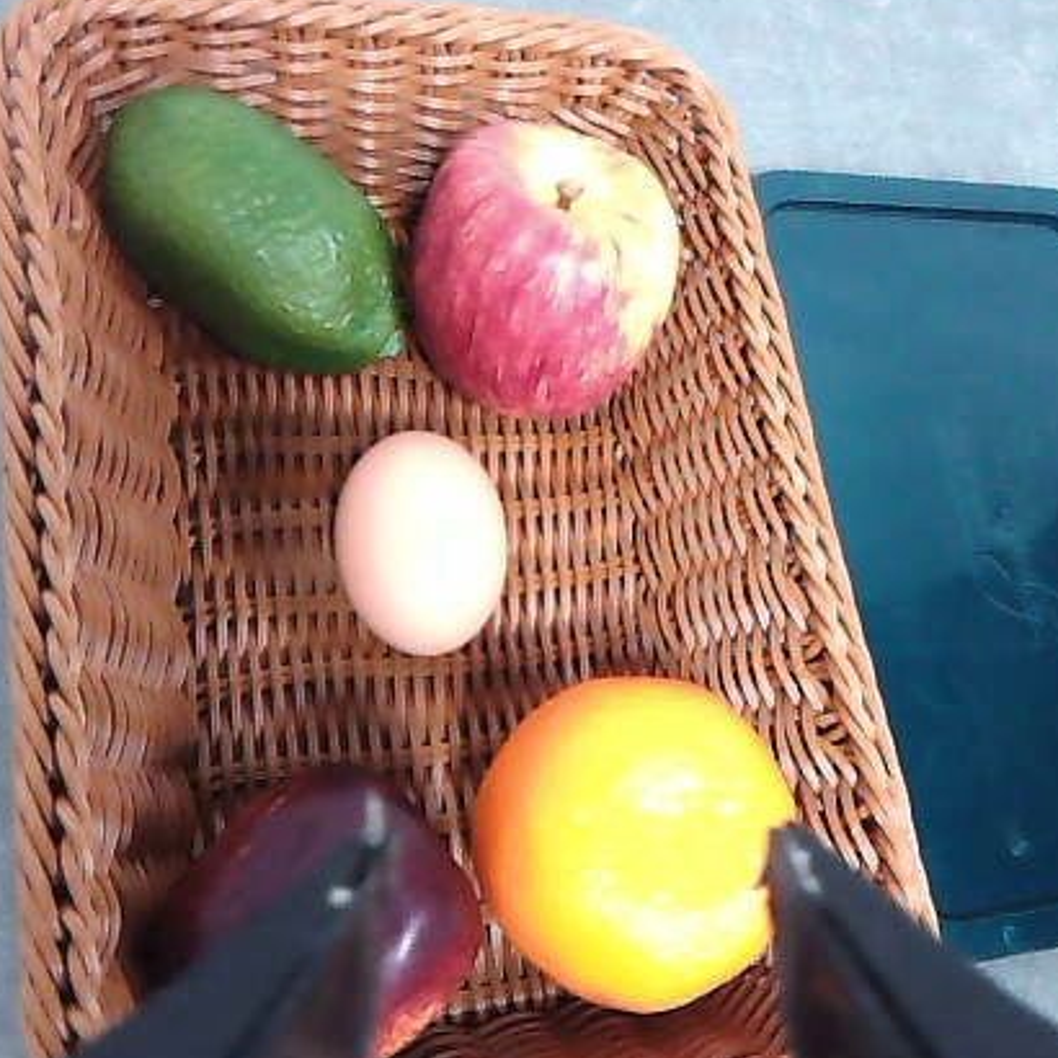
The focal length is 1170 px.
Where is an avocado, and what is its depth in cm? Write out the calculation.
Position in the image: (241, 225)
Opposite edges: (191, 313), (320, 155)
Size in the image = sqrt((320 - 191)**2 + (313 - 155)**2) = 204 px
Actual size ~ 5.2 cm
Distance = focal length * actual size / size in the image = 1170 * 5.2 / 204 = 29.8 cm
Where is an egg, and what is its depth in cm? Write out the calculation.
Position in the image: (419, 509)
Opposite edges: (420, 432), (420, 654)
Size in the image = 654 - 432 = 222 px
Actual size ~ 5.7 cm
Distance = focal length * actual size / size in the image = 1170 * 5.7 / 222 = 30.0 cm
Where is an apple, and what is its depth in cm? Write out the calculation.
Position in the image: (545, 251)
Opposite edges: (495, 408), (586, 137)
Size in the image = sqrt((586 - 495)**2 + (408 - 137)**2) = 286 px
Actual size ~ 7.6 cm
Distance = focal length * actual size / size in the image = 1170 * 7.6 / 286 = 31.1 cm
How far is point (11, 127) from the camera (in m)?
0.271
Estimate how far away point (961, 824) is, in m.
0.364
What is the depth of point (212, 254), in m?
0.286
